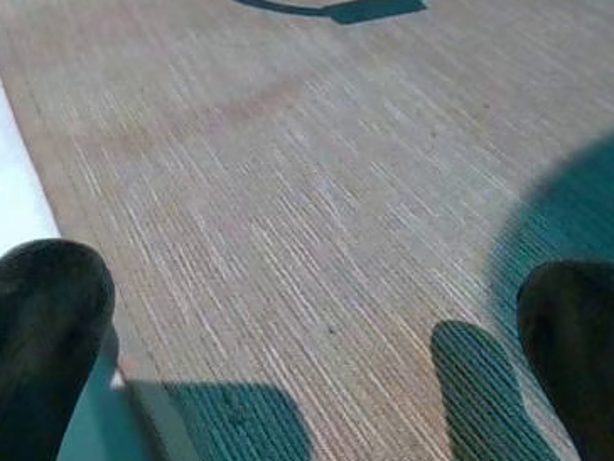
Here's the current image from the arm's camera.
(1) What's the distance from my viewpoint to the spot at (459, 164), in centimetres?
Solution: 17.2 centimetres
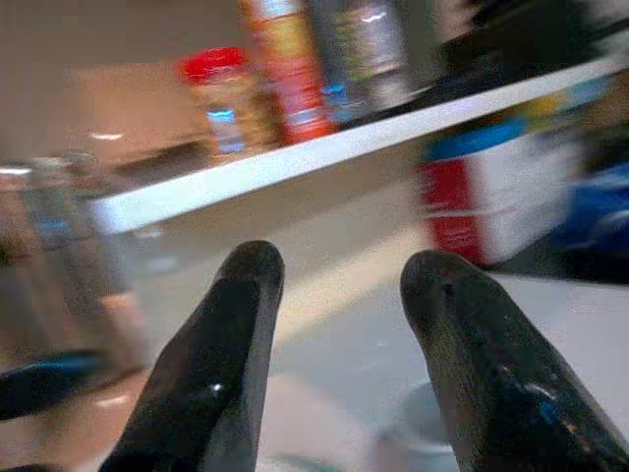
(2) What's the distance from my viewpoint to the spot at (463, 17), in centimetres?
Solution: 86.9 centimetres
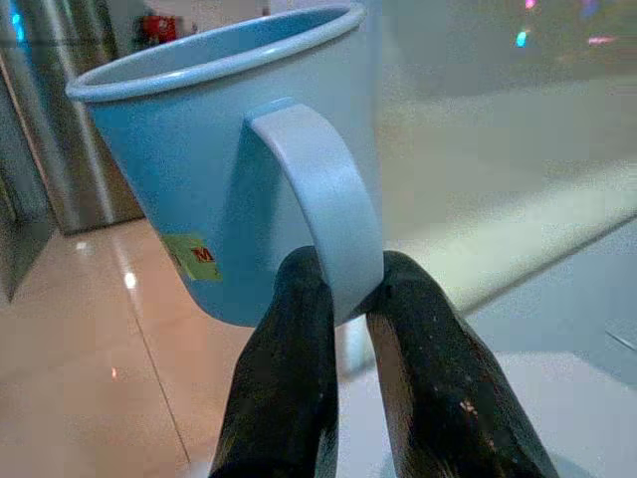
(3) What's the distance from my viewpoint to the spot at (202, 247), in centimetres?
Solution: 11.8 centimetres
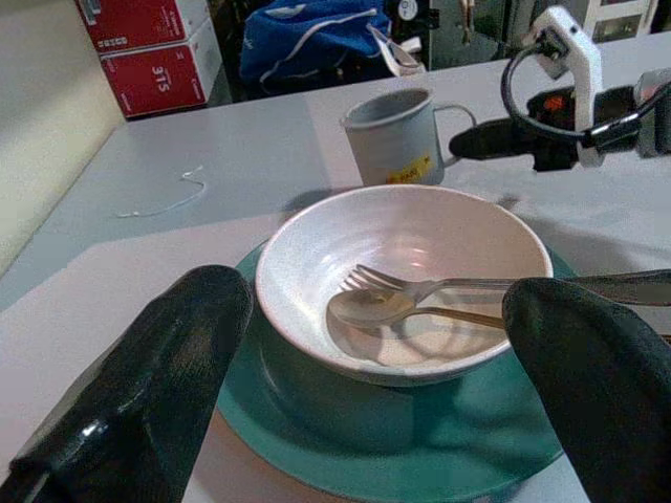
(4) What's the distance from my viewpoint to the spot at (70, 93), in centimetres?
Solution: 57.6 centimetres
